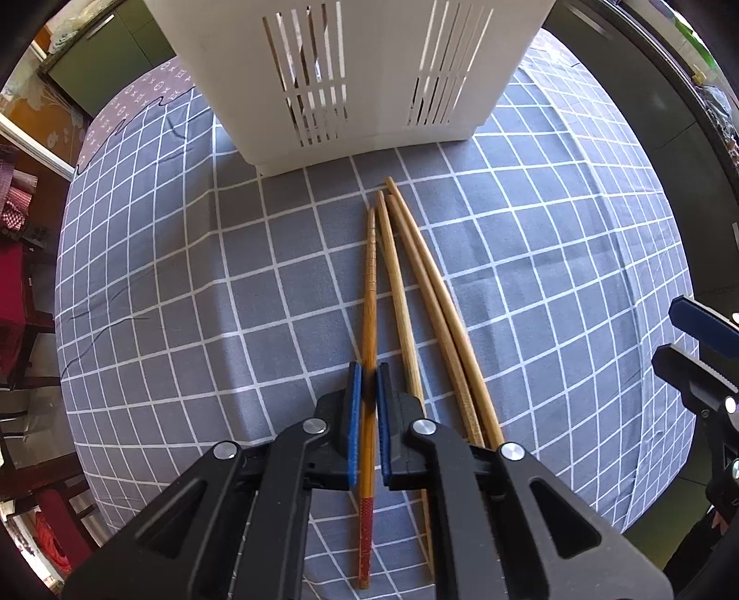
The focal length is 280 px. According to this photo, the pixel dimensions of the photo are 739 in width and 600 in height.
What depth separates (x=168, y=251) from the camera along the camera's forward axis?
0.444ft

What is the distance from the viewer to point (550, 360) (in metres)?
0.131

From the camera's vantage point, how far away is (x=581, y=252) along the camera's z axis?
0.139 meters

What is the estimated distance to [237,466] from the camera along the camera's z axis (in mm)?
61

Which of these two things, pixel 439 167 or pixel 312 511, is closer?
pixel 312 511

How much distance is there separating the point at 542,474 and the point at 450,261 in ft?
0.344

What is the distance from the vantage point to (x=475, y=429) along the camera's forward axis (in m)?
0.123

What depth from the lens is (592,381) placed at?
0.424 ft

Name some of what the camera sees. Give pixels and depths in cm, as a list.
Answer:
- slotted white plastic caddy [369, 69]: 8.0 cm
- slim red-ended wooden chopstick [369, 295]: 13.0 cm

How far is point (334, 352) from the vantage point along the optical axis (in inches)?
5.12

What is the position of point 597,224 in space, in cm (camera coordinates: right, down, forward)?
(15.8, -5.3, 14.1)

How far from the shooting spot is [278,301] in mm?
133

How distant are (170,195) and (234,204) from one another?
5.5 centimetres

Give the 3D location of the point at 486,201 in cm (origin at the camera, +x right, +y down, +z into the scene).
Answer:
(6.6, -5.6, 14.1)

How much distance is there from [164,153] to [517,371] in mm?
266

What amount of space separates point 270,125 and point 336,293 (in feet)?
0.274

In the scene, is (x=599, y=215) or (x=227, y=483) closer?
(x=227, y=483)

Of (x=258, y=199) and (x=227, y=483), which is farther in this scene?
(x=258, y=199)
